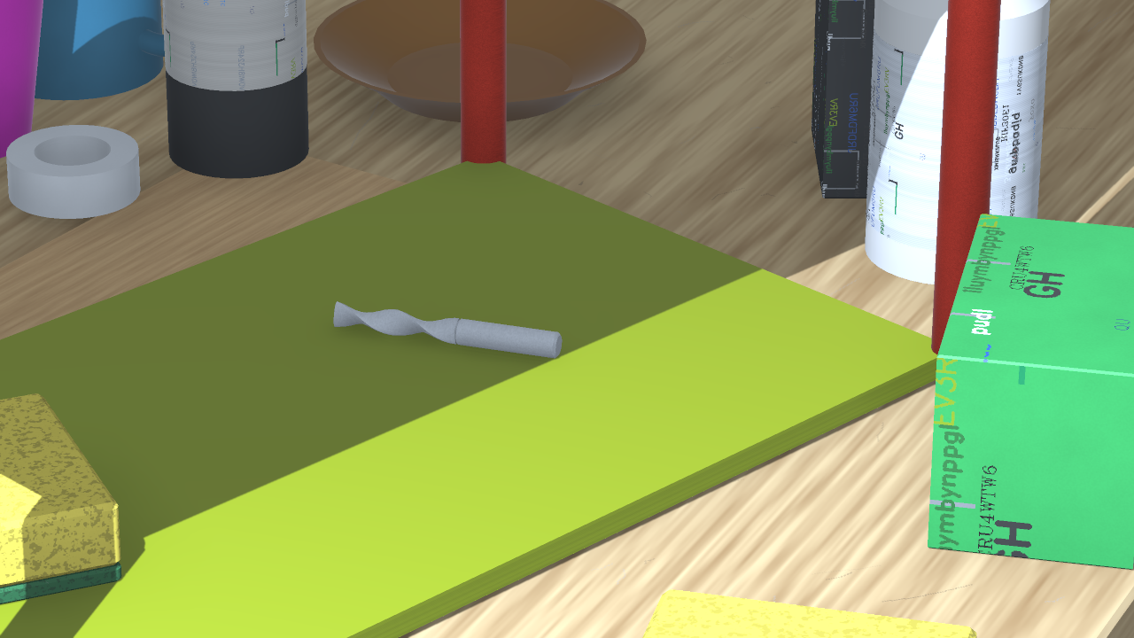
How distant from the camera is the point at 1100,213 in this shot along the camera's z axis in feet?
5.54

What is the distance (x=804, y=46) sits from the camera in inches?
73.09

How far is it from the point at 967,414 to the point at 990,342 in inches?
1.04

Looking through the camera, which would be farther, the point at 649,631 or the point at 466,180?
the point at 466,180

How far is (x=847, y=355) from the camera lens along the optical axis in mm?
1540

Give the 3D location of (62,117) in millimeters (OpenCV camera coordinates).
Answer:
(-222, -88, 1777)

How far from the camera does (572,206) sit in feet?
5.46

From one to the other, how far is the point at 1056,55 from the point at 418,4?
0.960 ft

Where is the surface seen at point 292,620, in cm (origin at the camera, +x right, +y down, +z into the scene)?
(-9.2, 10.1, 135.6)

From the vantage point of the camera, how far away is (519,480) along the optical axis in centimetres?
144.7

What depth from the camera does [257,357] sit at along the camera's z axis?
5.038ft

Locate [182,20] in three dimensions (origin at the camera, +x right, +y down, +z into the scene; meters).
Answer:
(-0.161, -0.124, 1.688)

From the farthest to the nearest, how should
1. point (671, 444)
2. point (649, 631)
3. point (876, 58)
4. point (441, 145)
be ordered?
point (441, 145) > point (876, 58) > point (671, 444) > point (649, 631)

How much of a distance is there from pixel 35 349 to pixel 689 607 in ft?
1.11

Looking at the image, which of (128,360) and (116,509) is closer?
(116,509)

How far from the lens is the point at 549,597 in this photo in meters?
1.40

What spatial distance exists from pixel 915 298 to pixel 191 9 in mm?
326

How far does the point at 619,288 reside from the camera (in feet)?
5.23

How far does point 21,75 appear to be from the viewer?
1725 millimetres

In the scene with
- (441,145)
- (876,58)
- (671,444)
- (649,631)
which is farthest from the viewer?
(441,145)

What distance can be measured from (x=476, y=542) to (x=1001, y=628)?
184 millimetres

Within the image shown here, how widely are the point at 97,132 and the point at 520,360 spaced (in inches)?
10.49

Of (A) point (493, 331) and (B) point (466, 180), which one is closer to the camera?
(A) point (493, 331)
